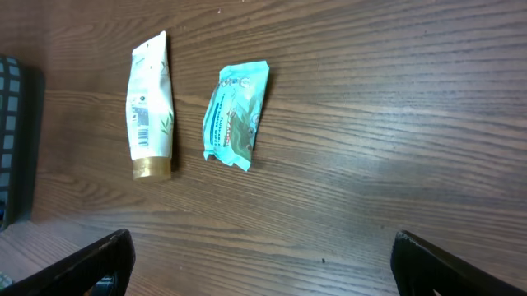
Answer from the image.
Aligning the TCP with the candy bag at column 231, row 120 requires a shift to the left.
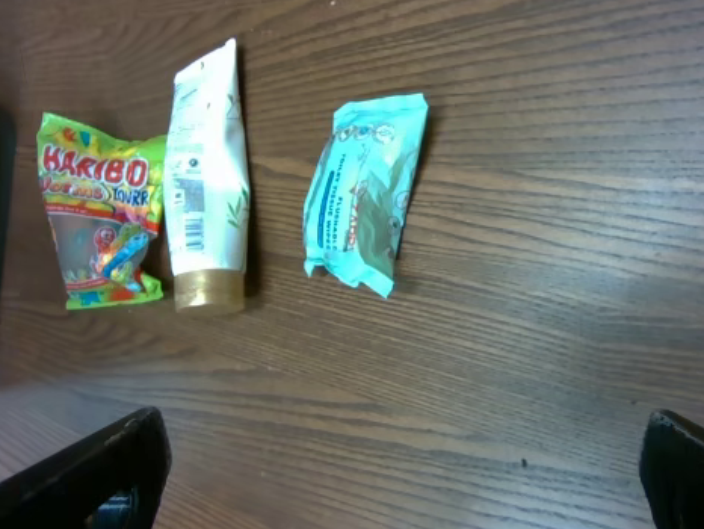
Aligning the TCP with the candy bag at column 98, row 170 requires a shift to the left.
